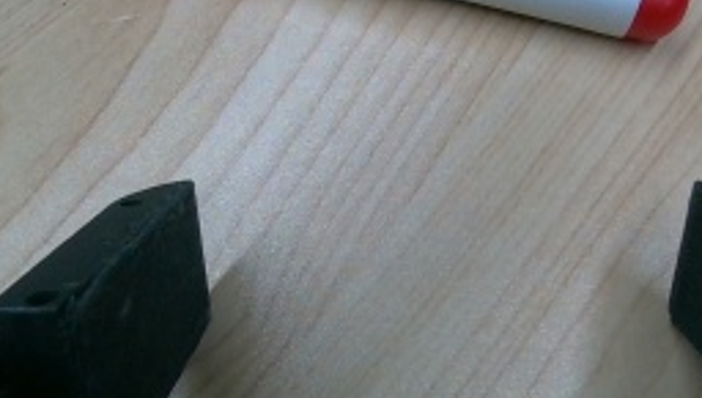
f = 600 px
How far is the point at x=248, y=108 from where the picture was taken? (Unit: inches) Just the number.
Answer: 4.7
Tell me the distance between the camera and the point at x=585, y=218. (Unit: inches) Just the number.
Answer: 4.1
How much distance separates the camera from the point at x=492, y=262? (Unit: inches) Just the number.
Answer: 4.0
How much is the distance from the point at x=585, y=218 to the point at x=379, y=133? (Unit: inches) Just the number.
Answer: 1.6
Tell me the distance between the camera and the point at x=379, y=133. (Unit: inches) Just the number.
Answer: 4.6
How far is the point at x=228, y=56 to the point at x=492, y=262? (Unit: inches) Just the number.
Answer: 2.7
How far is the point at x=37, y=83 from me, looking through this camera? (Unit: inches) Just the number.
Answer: 5.0
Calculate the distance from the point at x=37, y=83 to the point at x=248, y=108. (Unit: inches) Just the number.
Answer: 1.7
